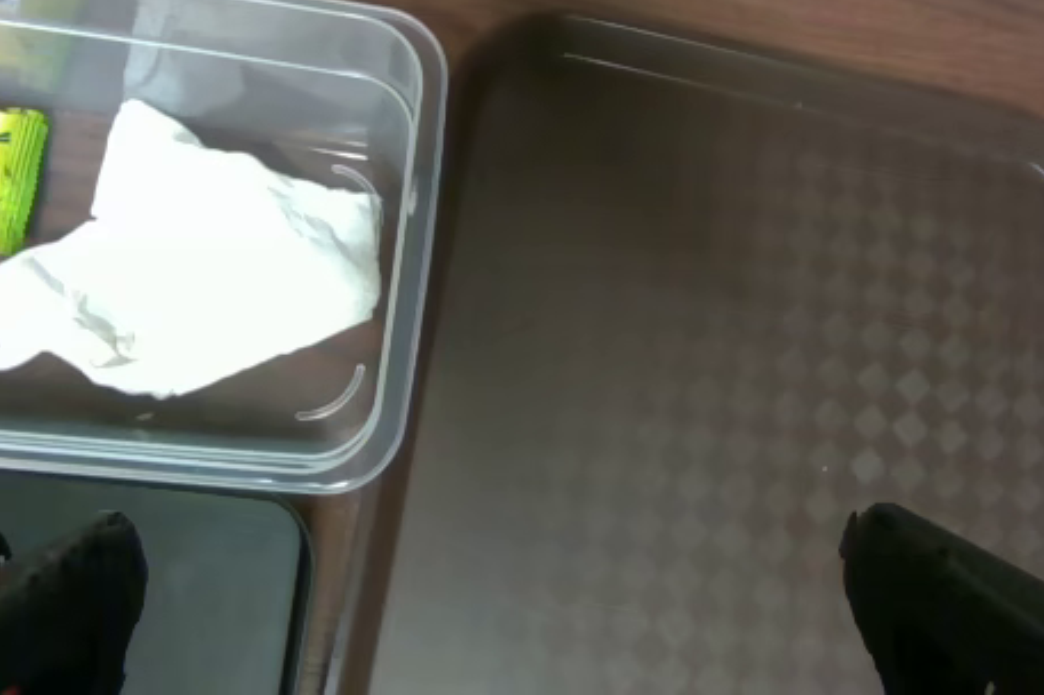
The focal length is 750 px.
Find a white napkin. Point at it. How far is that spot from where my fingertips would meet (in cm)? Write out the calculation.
Where the fingertips would meet: at (489, 548), depth ≈ 9.5 cm
White napkin: at (213, 273), depth ≈ 26.7 cm
Forward = object depth - fingertip depth = 26.7 - 9.5 = 17.2 cm
Right of the fingertips ≈ -10.1 cm
Down from the fingertips ≈ -3.8 cm
Straight-line distance = √(forward² + right² + down²) = √(17.2² + (-10.1)² + (-3.8)²) = 20.3 cm
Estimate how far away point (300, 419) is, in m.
0.277
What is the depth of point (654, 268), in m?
0.303
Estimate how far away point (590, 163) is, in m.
0.308
